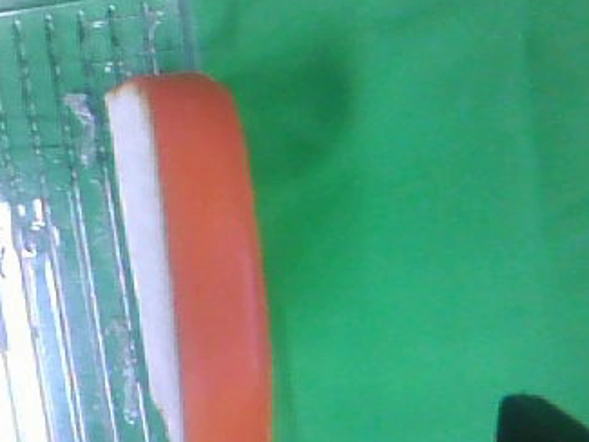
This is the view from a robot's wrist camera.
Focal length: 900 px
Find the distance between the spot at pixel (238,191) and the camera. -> 19.0cm
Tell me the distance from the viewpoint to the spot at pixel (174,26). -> 31.3cm
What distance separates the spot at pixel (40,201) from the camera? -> 31.2cm
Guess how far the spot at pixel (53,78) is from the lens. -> 31.1cm
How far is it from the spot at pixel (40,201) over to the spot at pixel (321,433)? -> 12.9cm
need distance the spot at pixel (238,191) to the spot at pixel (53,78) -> 14.7cm
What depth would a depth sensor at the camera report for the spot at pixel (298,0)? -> 31.5cm
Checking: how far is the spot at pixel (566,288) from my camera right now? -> 32.7cm
